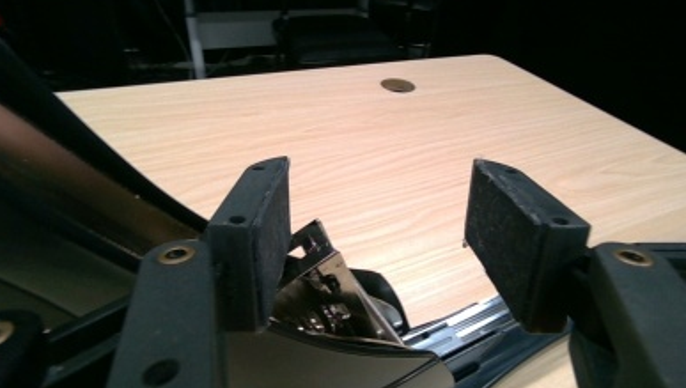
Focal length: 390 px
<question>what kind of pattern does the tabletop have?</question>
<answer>light wood grain</answer>
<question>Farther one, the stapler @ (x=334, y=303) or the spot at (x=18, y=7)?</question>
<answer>spot at (x=18, y=7)</answer>
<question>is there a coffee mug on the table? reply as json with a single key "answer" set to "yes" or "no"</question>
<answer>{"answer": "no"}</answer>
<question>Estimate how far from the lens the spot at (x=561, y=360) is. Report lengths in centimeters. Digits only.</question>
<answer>23.3</answer>
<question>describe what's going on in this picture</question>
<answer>two dark gripper fingers are held open over a table, with an object that has shiny metal parts and dark, curved pieces right up close to the camera. the rest of the tabletop is mostly bare apart from a round disc near the far edge. the background is very dark.</answer>
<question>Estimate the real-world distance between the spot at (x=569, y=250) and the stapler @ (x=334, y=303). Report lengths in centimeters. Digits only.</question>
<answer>6.9</answer>
